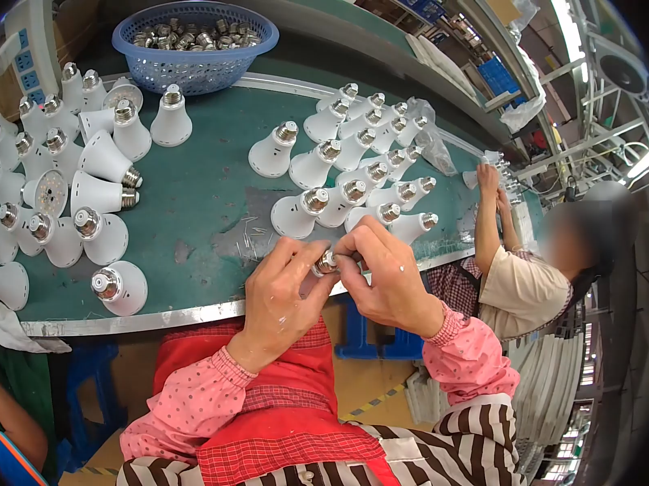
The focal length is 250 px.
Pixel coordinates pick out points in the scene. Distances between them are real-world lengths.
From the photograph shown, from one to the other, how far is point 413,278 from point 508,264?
444 mm

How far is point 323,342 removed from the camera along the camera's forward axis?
1.659 ft

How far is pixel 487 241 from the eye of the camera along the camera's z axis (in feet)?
1.734

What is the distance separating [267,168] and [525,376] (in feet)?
4.887

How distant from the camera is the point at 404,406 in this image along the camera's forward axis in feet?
4.432

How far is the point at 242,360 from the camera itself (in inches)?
9.19

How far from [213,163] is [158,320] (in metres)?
0.227

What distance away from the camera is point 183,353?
1.129ft

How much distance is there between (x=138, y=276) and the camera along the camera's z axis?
228 mm

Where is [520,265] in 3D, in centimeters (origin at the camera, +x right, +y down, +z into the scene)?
(48.2, 5.1, 46.9)

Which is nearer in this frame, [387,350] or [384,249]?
[384,249]

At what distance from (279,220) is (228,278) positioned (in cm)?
10.6

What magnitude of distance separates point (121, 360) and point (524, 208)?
2.113 meters

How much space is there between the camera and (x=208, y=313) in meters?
0.269

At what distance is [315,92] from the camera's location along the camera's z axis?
0.458 m

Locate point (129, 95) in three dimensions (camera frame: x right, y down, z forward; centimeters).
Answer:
(-27.5, -21.7, 22.7)

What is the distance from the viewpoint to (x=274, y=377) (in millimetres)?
378

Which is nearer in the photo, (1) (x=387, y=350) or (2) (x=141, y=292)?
(2) (x=141, y=292)

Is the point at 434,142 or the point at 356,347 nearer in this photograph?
the point at 434,142

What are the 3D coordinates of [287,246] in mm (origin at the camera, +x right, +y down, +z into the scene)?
(-39, 4, 261)

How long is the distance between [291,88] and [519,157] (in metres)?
2.699

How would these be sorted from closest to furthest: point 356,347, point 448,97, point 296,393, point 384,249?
point 384,249 < point 296,393 < point 448,97 < point 356,347

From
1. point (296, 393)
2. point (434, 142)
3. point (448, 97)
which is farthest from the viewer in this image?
point (448, 97)
